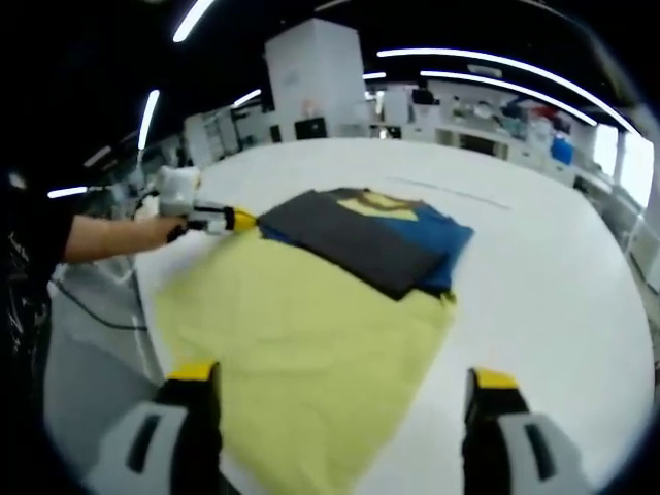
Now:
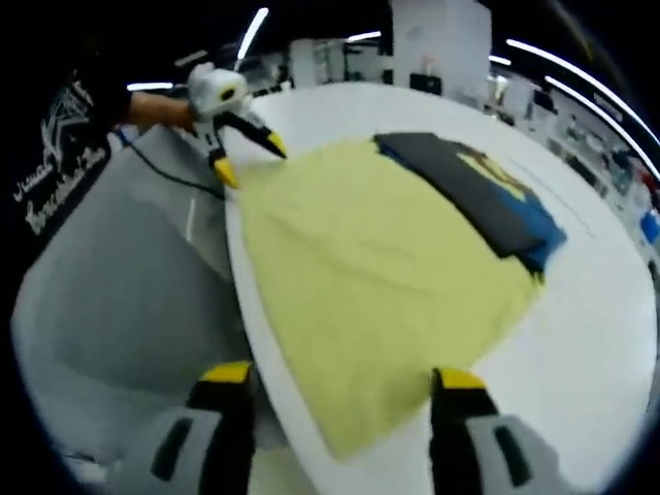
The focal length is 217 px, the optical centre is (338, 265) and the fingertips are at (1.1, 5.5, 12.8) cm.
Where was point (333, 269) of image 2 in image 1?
[245, 379]
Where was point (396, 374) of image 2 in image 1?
[330, 451]
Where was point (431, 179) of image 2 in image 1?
[312, 248]
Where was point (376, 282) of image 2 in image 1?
[283, 378]
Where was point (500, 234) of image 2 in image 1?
[392, 274]
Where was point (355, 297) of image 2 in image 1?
[270, 398]
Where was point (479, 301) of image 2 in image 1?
[384, 357]
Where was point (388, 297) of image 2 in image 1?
[297, 389]
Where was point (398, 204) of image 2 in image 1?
[285, 291]
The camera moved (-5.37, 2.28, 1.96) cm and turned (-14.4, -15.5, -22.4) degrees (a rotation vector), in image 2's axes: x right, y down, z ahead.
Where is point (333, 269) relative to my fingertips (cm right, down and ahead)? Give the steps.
Match in image 1: (245, 379)
Lens distortion: too large to triangulate
Depth ≈ 17.8 cm
Right of the camera = (x - centre x) · depth / focal length = (333 - 338) · 17.8 / 217 = -0.4 cm
Down from the camera = (y - centre y) · depth / focal length = (269 - 265) · 17.8 / 217 = 0.3 cm
From the fingertips = (right, down, depth) - fingertips = (-0.4, 0.3, 17.8) - (1.1, 5.5, 12.8) = (-1.5, -5.2, 5.0) cm
Between the fingers? no
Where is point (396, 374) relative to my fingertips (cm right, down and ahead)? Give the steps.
Match in image 1: (330, 451)
Lens distortion: too large to triangulate
Depth ≈ 12.4 cm
Right of the camera ≈ 3.7 cm
Down from the camera ≈ 7.0 cm
From the fingertips = (right, down, depth) - fingertips = (3.7, 7.0, 12.4) - (1.1, 5.5, 12.8) = (2.6, 1.5, -0.4) cm
Between the fingers? maybe
